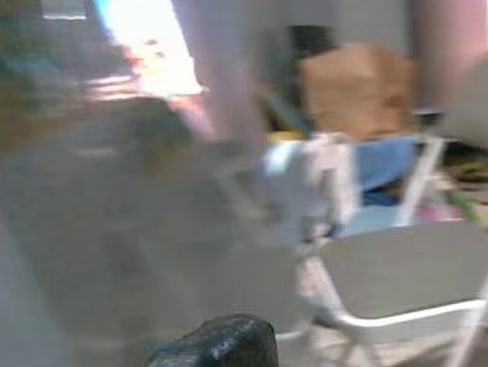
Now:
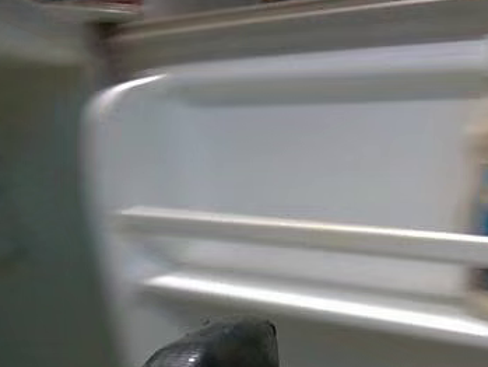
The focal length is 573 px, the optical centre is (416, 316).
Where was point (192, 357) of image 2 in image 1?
on the gripper
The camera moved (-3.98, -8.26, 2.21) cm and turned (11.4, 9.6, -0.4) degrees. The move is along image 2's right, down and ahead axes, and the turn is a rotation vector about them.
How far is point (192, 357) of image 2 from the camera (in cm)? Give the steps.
Match in image 1: it moves with the camera, so can't triangulate
Depth: about 7.5 cm
